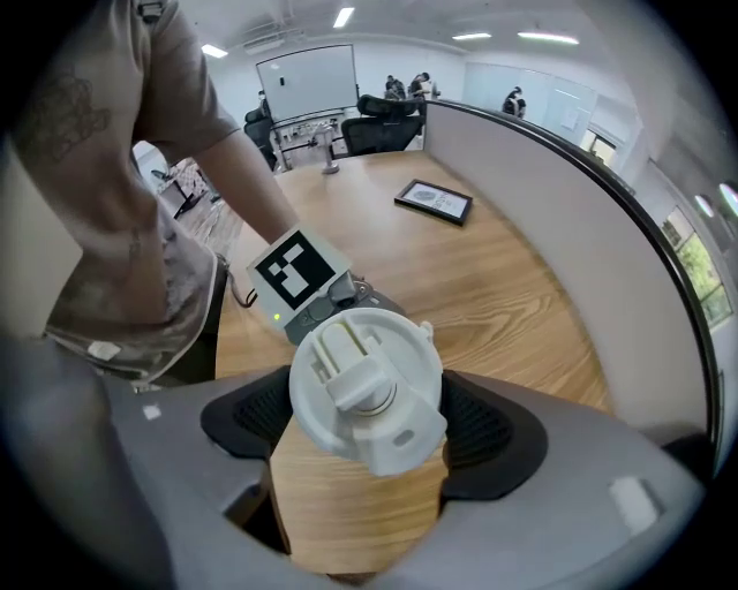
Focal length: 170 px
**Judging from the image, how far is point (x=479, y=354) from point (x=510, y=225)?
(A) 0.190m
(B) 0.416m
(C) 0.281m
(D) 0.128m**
B

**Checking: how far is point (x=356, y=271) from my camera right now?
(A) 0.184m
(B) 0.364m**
B

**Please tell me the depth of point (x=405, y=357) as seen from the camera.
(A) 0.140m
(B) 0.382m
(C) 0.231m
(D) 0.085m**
D

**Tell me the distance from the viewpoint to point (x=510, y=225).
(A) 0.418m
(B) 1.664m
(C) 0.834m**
A

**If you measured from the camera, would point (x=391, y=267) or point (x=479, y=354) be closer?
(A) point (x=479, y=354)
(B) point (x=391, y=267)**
A

